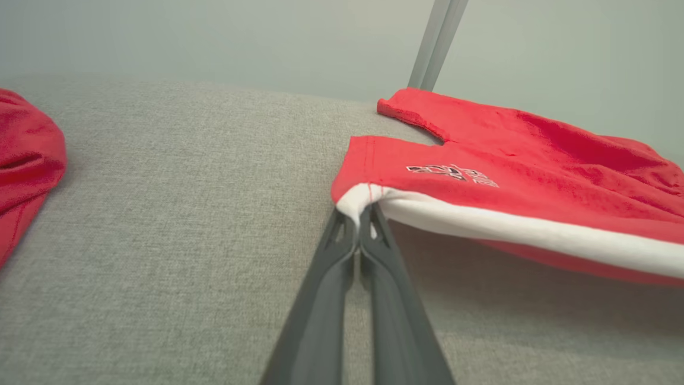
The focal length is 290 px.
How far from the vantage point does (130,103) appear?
24.3 centimetres

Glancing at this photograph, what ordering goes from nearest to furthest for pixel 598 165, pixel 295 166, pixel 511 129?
pixel 295 166 < pixel 598 165 < pixel 511 129

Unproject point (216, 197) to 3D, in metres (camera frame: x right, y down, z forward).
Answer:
(-0.075, 0.003, 0.175)

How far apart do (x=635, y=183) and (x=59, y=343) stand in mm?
373

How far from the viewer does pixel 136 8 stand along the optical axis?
1.609ft

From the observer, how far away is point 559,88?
66.8 centimetres

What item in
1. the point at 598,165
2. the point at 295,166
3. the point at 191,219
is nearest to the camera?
the point at 191,219

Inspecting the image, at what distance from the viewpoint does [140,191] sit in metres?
0.169

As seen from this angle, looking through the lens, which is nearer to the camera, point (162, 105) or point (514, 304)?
point (514, 304)

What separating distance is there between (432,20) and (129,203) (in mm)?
589

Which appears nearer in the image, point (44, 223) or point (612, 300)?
point (44, 223)

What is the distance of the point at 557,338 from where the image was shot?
14.5cm

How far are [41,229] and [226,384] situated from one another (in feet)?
0.403

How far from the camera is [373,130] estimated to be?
0.902 ft

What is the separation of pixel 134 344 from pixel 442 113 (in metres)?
0.306

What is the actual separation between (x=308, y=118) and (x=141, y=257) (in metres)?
0.178

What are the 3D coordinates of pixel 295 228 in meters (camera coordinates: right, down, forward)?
(-0.027, 0.020, 0.167)

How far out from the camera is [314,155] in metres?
0.223

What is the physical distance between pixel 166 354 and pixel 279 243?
6.8 cm

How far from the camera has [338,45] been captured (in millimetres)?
560

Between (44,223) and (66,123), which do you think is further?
(66,123)

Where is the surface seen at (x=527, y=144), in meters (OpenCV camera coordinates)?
(0.182, -0.047, 0.279)

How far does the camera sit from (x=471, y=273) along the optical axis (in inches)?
6.50
